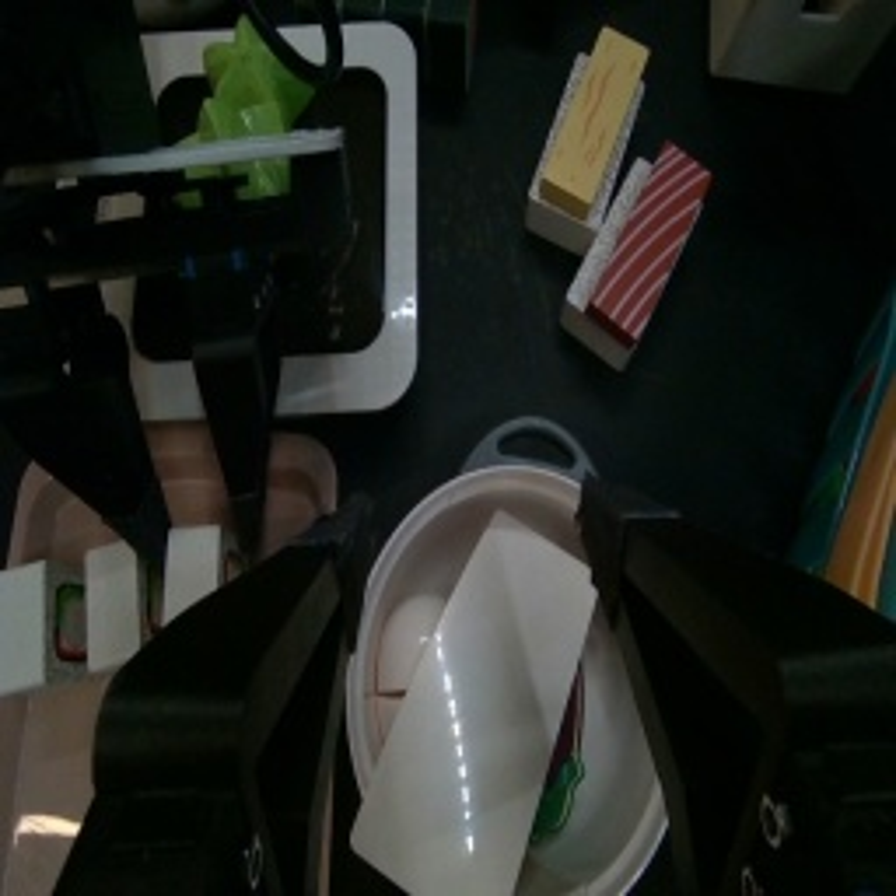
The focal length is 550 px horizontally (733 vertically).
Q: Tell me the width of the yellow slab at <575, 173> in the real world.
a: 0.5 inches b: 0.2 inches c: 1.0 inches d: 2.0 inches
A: c
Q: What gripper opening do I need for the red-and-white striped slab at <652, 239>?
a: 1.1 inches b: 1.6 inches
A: a
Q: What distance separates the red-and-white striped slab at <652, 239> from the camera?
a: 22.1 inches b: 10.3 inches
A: b
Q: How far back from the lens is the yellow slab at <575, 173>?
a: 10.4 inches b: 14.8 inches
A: a
